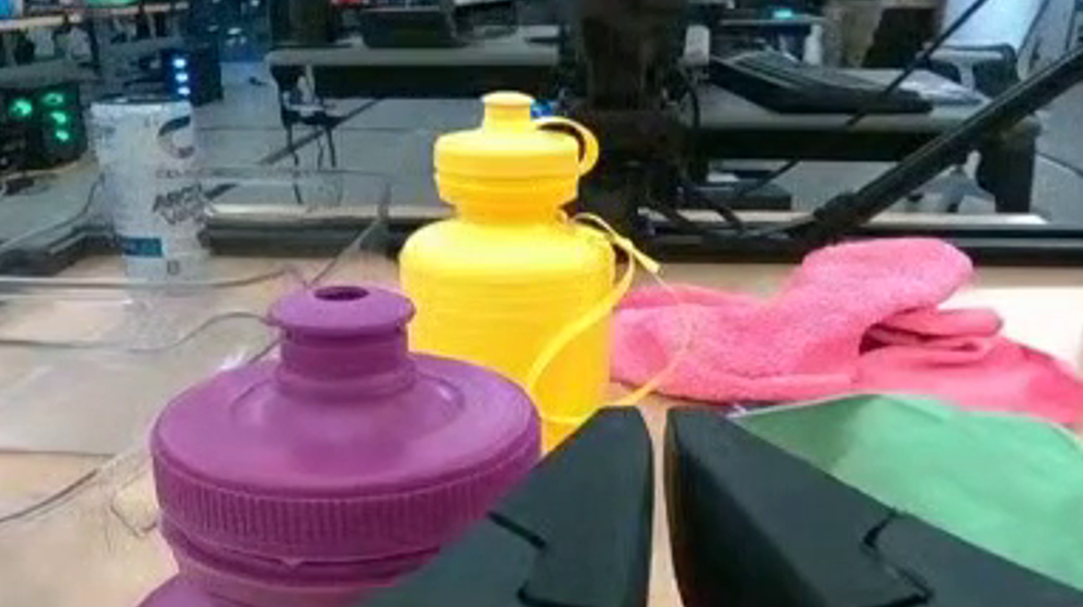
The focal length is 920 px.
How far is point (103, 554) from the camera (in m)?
0.324
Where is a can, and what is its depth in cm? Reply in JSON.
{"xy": [143, 129], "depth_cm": 58.1}
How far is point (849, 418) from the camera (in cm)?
35.6
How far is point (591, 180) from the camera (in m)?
0.679
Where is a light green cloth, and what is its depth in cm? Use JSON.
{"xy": [993, 475], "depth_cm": 33.1}
